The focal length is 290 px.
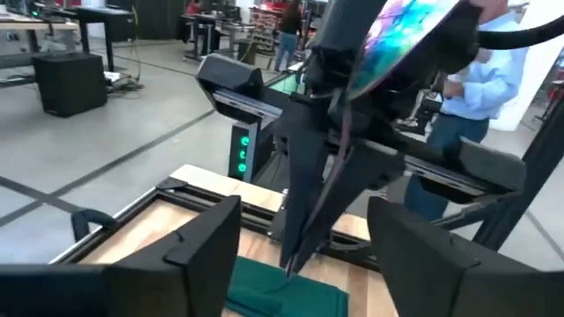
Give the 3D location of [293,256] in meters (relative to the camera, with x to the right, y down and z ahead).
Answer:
(0.005, 0.053, 0.157)

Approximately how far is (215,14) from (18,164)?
3702 mm

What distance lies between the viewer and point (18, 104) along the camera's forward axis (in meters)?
2.93

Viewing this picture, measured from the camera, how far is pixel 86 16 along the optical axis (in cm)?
304.8

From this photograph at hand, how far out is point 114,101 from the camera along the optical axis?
10.904ft

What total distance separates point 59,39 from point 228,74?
369.2cm

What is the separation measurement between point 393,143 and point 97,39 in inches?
170.22

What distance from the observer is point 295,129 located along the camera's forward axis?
15.3 cm

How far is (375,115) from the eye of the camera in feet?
0.49

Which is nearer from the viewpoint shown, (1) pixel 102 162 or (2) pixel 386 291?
(2) pixel 386 291

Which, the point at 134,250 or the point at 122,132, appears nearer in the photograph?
the point at 134,250

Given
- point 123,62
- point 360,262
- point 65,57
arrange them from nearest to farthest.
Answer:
point 360,262 < point 65,57 < point 123,62

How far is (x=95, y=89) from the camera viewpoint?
2.92 metres

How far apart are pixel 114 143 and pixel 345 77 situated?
2.84m

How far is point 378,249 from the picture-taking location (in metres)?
0.10

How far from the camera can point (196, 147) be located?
8.840 ft

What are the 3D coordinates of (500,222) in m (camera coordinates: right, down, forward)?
(0.393, 0.111, 0.513)
